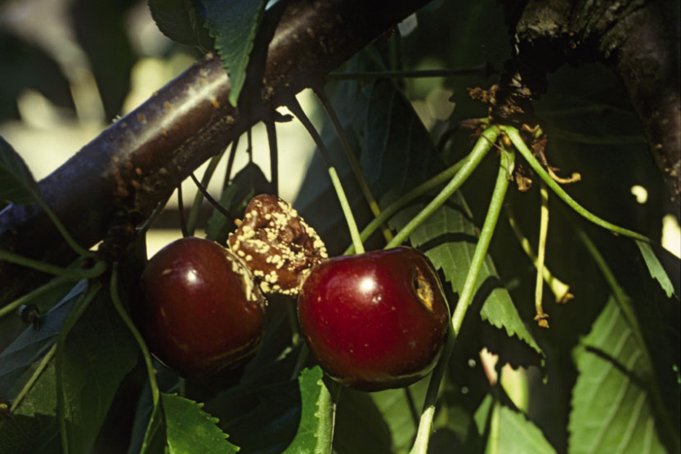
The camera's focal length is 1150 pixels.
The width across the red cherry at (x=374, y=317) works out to 0.02 m.
